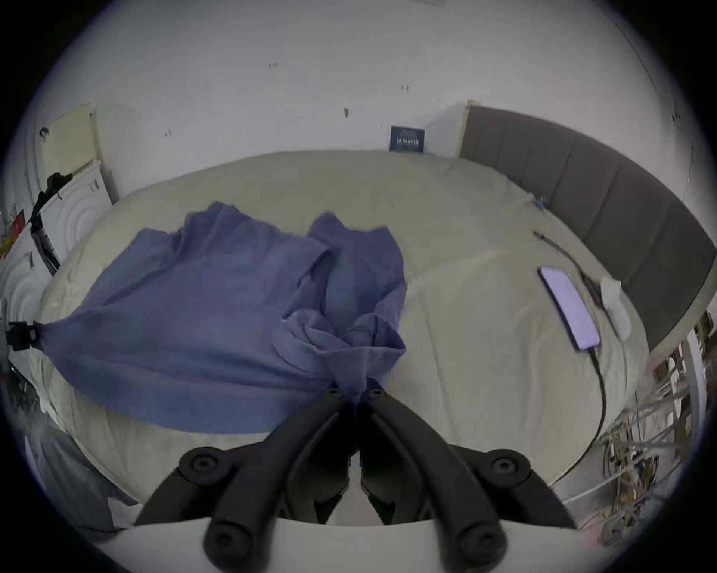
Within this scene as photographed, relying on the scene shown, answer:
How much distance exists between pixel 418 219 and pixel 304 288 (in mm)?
248

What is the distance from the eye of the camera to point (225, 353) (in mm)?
156

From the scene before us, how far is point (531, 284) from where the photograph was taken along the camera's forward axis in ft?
0.84

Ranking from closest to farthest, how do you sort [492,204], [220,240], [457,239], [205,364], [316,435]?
[316,435], [205,364], [220,240], [457,239], [492,204]

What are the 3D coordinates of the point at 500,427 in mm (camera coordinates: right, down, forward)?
(127, 126, 135)

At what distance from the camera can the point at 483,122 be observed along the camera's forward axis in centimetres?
62.4

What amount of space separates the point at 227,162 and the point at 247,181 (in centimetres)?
52.7

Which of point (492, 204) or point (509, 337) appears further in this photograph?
point (492, 204)

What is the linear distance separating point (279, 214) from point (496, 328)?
0.38 metres

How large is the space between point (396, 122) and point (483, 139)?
16.49 inches

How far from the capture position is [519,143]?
46.9 centimetres

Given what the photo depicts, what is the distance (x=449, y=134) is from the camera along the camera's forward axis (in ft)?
2.81

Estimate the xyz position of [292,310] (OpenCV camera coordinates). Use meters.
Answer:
(-0.059, 0.021, 0.183)

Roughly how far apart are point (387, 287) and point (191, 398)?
8.24 inches

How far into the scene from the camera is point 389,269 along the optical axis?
8.75 inches

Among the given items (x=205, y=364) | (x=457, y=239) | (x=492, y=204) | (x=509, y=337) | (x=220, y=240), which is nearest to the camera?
(x=205, y=364)

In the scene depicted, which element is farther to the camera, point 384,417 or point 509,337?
point 509,337

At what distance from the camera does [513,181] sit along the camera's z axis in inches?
21.32

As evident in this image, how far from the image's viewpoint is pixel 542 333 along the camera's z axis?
0.660ft

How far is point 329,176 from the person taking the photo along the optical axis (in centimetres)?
50.1

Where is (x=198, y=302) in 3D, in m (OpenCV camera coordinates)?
(-0.178, 0.017, 0.193)

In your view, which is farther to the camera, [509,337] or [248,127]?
[248,127]

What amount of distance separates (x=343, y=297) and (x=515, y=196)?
58.4 centimetres
